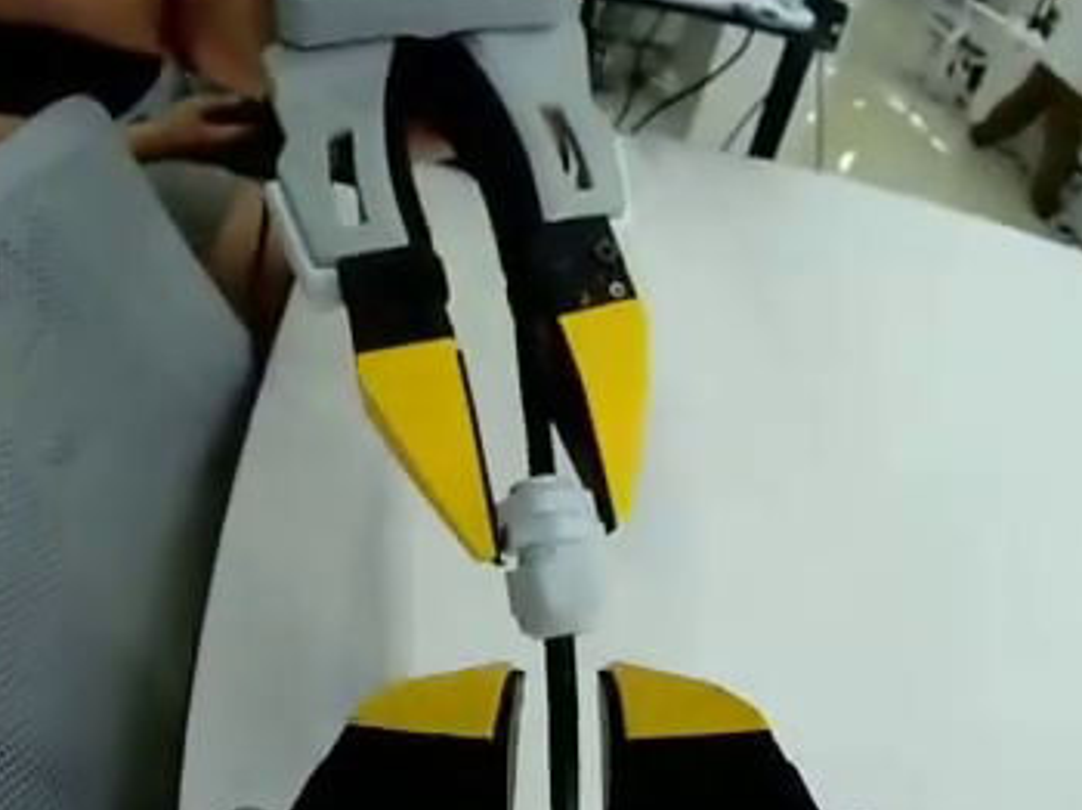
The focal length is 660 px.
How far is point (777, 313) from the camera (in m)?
0.41
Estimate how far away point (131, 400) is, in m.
0.24
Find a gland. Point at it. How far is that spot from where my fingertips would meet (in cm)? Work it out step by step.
Where the fingertips would meet: at (555, 654), depth ~ 12.5 cm
Gland: at (554, 551), depth ~ 12.4 cm
Forward = object depth - fingertip depth = 12.4 - 12.5 = -0.1 cm
Right of the fingertips ~ 0.0 cm
Down from the fingertips ~ -2.3 cm
Total distance = sqrt(forward**2 + right**2 + down**2) = sqrt((-0.1)**2 + 0.0**2 + (-2.3)**2) = 2.3 cm
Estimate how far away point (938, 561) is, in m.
0.30
